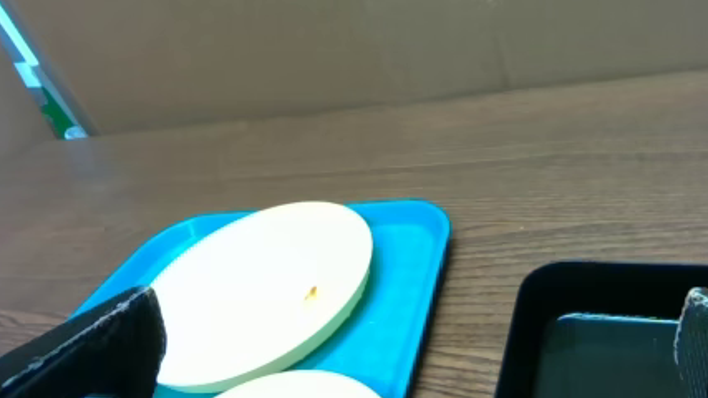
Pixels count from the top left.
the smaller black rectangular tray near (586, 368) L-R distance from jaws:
9 centimetres to the right
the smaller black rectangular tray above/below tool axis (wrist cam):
16 centimetres down
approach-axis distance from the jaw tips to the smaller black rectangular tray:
13 centimetres
